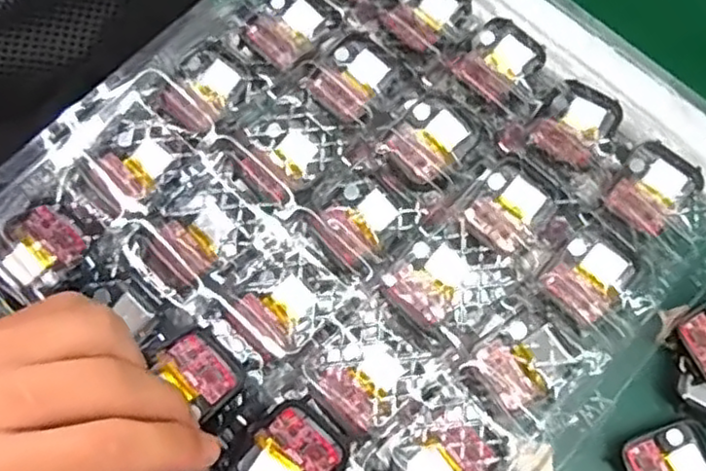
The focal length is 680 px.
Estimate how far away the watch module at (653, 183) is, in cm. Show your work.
Edges: (677, 155), (630, 227)
True size ~ 4.2 cm
Size in the image = sqrt((677 - 630)**2 + (227 - 155)**2) = 86 px
Depth = focal length * true size / size in the image = 680 * 4.2 / 86 = 33.2 cm
